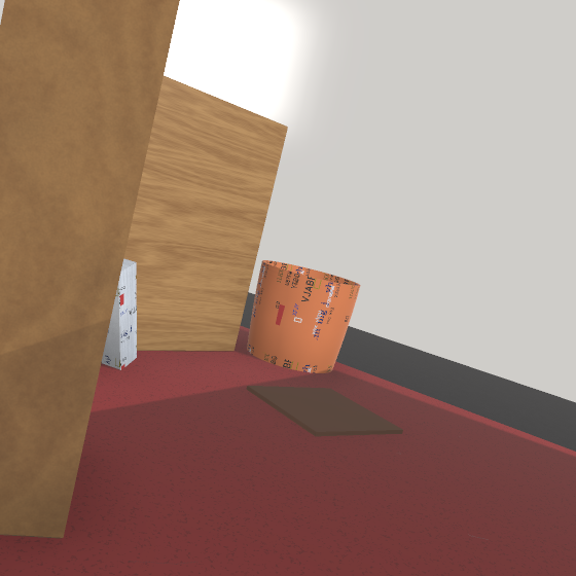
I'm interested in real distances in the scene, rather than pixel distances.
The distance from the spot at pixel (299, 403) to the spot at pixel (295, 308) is 122 millimeters.
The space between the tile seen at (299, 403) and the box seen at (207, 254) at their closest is 91 millimeters.
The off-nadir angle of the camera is 84 degrees.
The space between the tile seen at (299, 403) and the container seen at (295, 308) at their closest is 52 millimeters.
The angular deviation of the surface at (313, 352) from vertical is 5 degrees.
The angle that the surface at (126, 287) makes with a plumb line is 0 degrees.
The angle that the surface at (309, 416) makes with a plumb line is 90 degrees.
